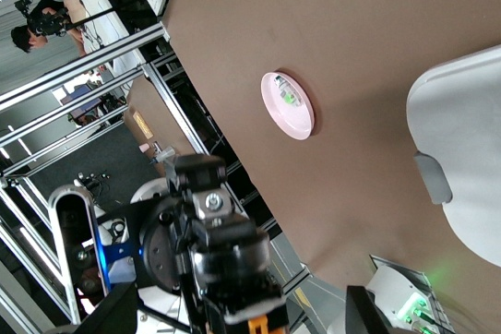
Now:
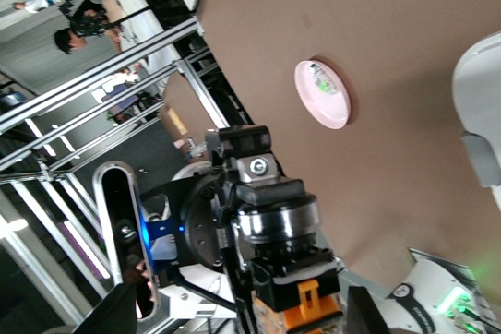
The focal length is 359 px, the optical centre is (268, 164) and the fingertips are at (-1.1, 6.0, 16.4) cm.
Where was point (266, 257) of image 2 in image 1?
[218, 294]
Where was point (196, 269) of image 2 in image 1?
[155, 291]
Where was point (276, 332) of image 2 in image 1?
out of view
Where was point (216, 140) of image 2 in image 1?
[172, 172]
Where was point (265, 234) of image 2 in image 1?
[217, 272]
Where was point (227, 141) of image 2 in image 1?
[183, 175]
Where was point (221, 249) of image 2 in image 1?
[179, 275]
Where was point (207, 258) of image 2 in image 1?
[165, 283]
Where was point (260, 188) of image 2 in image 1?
[212, 229]
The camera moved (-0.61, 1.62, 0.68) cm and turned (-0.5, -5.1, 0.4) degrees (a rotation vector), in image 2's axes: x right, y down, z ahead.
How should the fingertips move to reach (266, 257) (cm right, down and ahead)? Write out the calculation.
Match in image 1: (218, 294)
Lens distortion: small
With the camera's turn undone = (218, 294) rotated by (0.5, 5.1, -0.4) degrees = (251, 290)
Parallax in y = 290 - 257 = 33 px
Pixels from centre = 290 - 164 = 126 px
Depth = (focal length * move down - pixels from centre * move ahead) / parallax = (359 * 1.62 - 126 * 0.68) / 33 = (581.58 - 85.68) / 33 = 495.9 / 33 = 15.0 cm
Right of the camera = (x - centre x) * depth / focal length = (266 - 268) * 15.0 / 359 = -0.1 cm
Down from the camera = (y - centre y) * depth / focal length = (257 - 164) * 15.0 / 359 = 3.9 cm
Offset = (right, down, depth) - fingertips = (-0.1, 3.9, 15.0) - (-1.1, 6.0, 16.4) = (1.0, -2.1, -1.4) cm
Is that point where the fingertips would close? no
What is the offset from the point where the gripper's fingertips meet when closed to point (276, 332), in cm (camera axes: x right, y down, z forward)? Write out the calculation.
Match in image 1: out of view, so can't triangulate
Depth by eye ≈ 14.5 cm
Right of the camera = (x - centre x) * depth / focal length = (276 - 268) * 14.5 / 359 = 0.3 cm
Down from the camera = (y - centre y) * depth / focal length = (332 - 164) * 14.5 / 359 = 6.8 cm
Offset = (right, down, depth) - fingertips = (0.3, 6.8, 14.5) - (-1.1, 6.0, 16.4) = (1.4, 0.8, -1.9) cm
Is that point where the fingertips would close? yes
